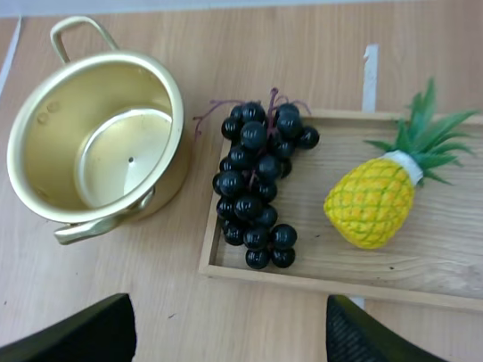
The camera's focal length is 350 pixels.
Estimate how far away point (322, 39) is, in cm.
36.8
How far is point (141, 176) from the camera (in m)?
0.346
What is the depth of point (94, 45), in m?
0.424
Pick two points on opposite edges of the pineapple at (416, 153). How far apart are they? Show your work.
Physical size ≈ 12.8 cm
Edges: (337, 229), (459, 112)
Apparent size = sqrt((459 - 337)^2 + (229 - 112)^2) = 169 px
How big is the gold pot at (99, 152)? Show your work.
Physical size ≈ 16.2 cm
Edges: (20, 108), (184, 175)
Apparent size = sqrt((184 - 20)^2 + (175 - 108)^2) = 177 px
